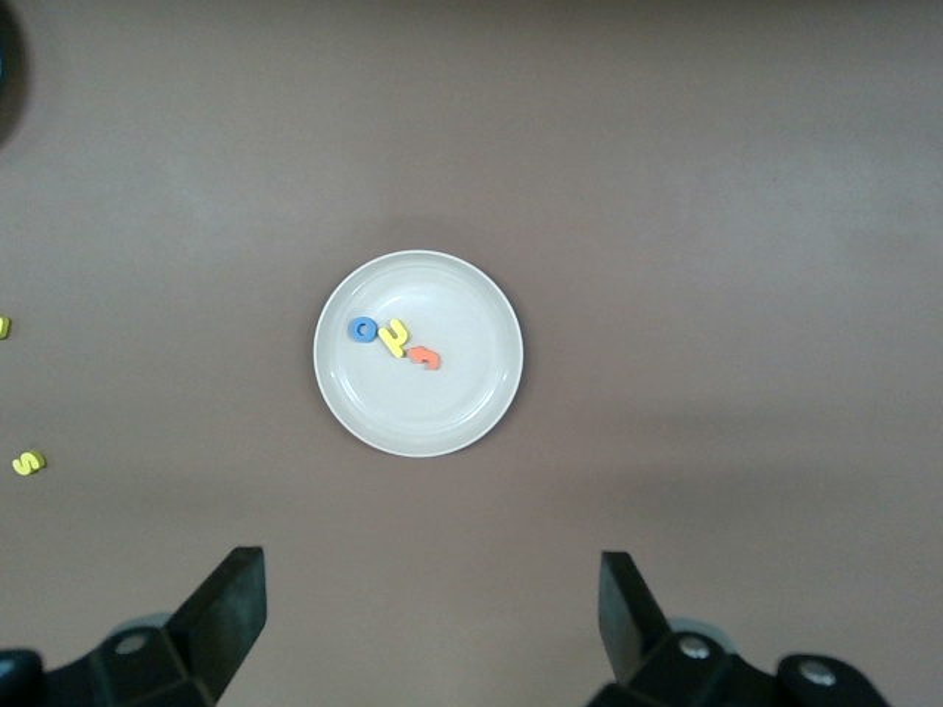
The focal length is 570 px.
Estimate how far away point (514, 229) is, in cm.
55.3
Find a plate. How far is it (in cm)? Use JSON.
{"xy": [410, 408], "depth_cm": 56.8}
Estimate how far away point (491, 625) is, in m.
0.606
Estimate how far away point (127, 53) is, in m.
0.527
